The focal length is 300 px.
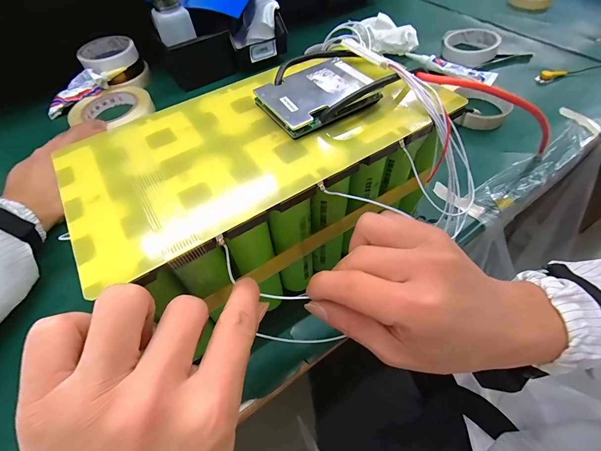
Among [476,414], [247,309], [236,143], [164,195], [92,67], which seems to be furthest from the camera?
[92,67]

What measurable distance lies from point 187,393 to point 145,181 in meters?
0.132

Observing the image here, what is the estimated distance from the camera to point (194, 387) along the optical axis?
12.0 cm

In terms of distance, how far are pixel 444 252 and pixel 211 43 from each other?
53.7cm

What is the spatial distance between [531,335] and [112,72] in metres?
0.619

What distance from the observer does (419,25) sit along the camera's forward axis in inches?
27.88

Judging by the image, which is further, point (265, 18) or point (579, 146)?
point (265, 18)

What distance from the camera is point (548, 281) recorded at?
21.3cm

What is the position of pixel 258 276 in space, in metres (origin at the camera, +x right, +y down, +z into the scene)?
(-0.030, 0.036, 0.213)

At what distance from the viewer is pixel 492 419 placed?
337mm

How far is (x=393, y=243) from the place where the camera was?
0.592 ft

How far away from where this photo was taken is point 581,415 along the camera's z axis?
0.331 meters

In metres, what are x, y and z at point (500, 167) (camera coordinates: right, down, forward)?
(0.268, -0.078, 0.400)

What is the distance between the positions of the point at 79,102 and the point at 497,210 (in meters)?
0.624

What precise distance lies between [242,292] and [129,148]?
0.136m

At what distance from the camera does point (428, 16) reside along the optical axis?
2.225 feet

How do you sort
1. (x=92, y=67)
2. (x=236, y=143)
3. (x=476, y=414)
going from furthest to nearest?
(x=92, y=67) > (x=476, y=414) > (x=236, y=143)

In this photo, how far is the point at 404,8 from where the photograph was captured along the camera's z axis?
721 millimetres

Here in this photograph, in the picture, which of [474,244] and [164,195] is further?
[474,244]

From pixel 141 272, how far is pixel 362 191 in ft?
0.518

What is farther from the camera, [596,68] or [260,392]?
[596,68]

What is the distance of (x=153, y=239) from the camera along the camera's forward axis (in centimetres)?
16.4

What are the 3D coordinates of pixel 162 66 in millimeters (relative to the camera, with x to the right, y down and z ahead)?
(-256, -294, 554)
